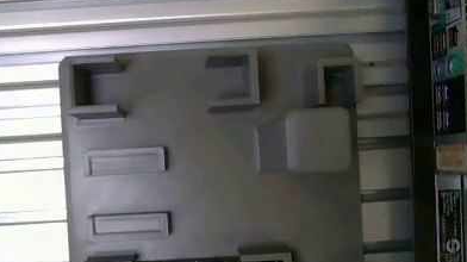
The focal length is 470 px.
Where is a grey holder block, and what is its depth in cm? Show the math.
Position in the image: (129, 160)
Endpoints: (83, 164), (164, 158)
Apparent span = sqrt((164 - 83)^2 + (164 - 158)^2) = 81 px
Real span: about 5.8 cm
Depth = focal length * real span / apparent span = 470 * 5.8 / 81 = 33.7 cm
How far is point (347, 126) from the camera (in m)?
0.20
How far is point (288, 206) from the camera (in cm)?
34.5
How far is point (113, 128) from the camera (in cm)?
34.4
